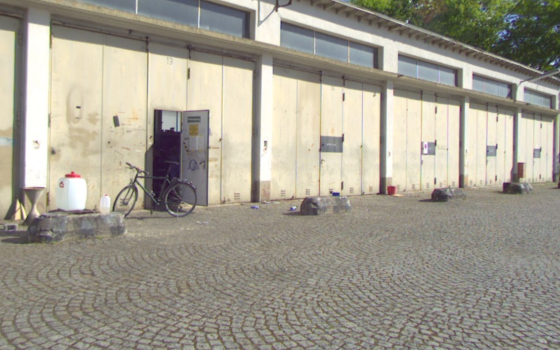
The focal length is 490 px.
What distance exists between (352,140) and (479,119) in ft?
30.5

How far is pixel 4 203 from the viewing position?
8.15 meters

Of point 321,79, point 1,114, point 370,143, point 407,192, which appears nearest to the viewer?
point 1,114

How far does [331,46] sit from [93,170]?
11.5 m

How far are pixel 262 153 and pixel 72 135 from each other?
5136 mm

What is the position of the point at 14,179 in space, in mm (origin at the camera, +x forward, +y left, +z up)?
(8278, 4759, -99)

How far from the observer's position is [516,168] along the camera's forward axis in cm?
2593

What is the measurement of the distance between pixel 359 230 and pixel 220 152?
428cm

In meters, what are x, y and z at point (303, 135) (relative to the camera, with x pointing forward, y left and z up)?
(14.10, -0.64, 1.08)

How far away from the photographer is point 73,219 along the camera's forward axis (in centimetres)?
675

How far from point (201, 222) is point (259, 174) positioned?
12.9ft

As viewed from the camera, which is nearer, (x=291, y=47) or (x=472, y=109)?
(x=291, y=47)

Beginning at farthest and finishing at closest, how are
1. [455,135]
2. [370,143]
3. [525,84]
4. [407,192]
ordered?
[525,84]
[455,135]
[407,192]
[370,143]

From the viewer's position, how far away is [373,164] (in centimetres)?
1674

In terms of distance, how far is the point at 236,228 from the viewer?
8.54 m

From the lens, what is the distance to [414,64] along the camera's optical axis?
18.6m

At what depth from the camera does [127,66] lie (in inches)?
387

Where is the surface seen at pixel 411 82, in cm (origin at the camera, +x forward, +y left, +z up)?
(1812, -460, 319)

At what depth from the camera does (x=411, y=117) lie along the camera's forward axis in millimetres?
18450

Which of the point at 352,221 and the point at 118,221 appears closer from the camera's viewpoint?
the point at 118,221

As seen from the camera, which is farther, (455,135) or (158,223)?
(455,135)

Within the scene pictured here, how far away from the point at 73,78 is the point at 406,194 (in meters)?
11.4

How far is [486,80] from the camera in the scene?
76.3 ft
